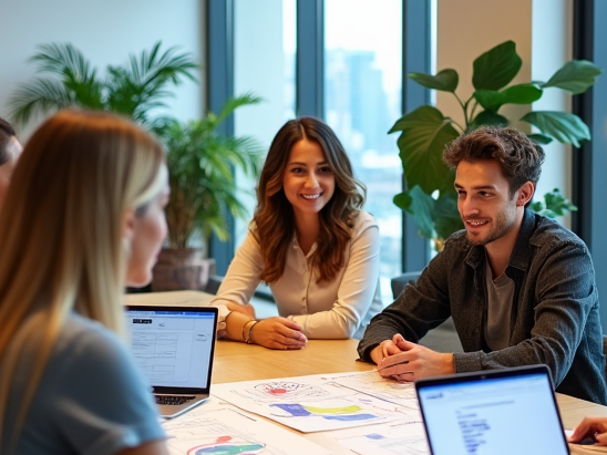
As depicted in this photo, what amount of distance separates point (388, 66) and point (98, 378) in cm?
518

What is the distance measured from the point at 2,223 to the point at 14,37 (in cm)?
603

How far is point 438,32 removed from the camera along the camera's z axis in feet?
17.5

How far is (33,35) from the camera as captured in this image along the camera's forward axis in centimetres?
727

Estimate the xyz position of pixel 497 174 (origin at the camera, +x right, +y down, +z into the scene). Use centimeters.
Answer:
(49, -13, 282)

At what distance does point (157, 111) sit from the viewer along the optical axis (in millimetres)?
7722

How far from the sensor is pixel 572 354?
268 cm

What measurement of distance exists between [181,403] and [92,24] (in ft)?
17.6

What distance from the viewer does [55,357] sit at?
4.62 feet

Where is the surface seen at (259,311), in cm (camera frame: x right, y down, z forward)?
(-30, 58, 771)

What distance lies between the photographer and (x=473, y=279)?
2.98 metres

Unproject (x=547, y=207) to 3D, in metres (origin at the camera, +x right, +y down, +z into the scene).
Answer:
(1.00, -0.08, 4.57)

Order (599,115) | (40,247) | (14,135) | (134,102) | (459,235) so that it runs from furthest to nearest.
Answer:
(134,102) → (599,115) → (459,235) → (14,135) → (40,247)

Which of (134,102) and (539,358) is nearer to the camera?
(539,358)

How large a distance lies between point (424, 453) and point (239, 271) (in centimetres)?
176

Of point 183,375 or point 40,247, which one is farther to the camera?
point 183,375

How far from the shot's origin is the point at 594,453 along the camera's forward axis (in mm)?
2073

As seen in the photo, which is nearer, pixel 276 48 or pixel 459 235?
pixel 459 235

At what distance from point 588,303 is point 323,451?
0.97 metres

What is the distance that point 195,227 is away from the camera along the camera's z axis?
7187mm

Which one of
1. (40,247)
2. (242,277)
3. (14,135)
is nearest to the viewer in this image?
(40,247)

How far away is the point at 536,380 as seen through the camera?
6.13 ft

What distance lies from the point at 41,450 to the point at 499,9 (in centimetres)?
398
